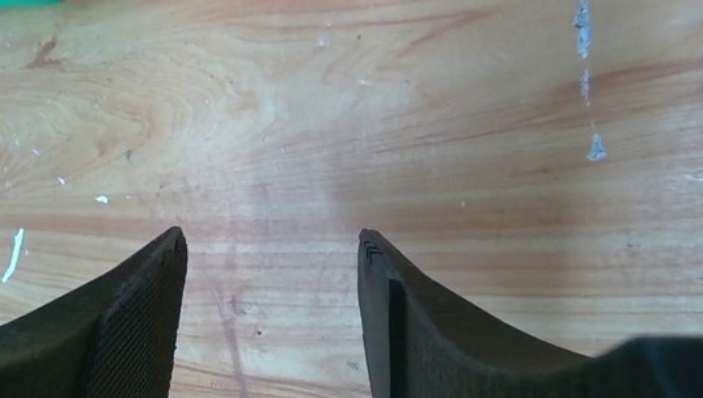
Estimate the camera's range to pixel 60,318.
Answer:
Roughly 8.3 cm.
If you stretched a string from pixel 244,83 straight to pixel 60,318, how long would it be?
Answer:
12.9 cm
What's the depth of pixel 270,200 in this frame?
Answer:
20.0 cm, roughly.
